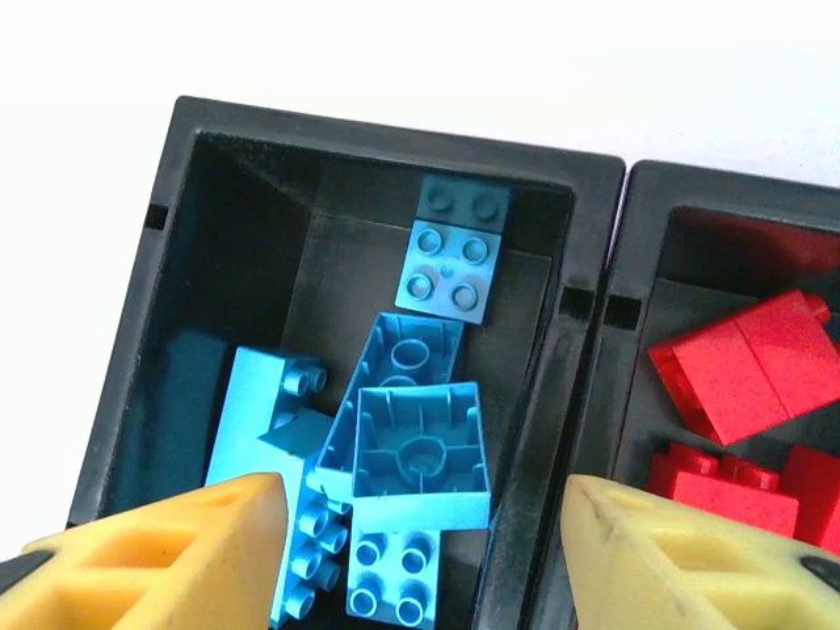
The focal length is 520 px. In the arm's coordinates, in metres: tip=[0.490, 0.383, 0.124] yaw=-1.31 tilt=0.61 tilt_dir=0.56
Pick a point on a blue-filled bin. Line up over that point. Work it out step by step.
Blue-filled bin: at (393, 142)
Spot straight below the gripper: (451, 467)
Gap right in the picture ≈ -0.013 m
Gap up in the picture ≈ 0.080 m
Picture right, in the arm's axes = (cos(yaw), sin(yaw)) = (cos(-1.31), sin(-1.31)) = (0.258, -0.966)
Picture up, in the arm's axes = (-sin(yaw), cos(yaw)) = (0.966, 0.258)
Move = gap right × picture right + gap up × picture up = -0.013 × (0.258, -0.966) + 0.080 × (0.966, 0.258) = (0.074, 0.033) m
New position = tip + move = (0.490, 0.383) + (0.074, 0.033) = (0.564, 0.416) m
Length of the move = √(0.074² + 0.033²) = 0.081 m
Already lined up (within 0.02 m)? 0.081 ≥ 0.02, so no
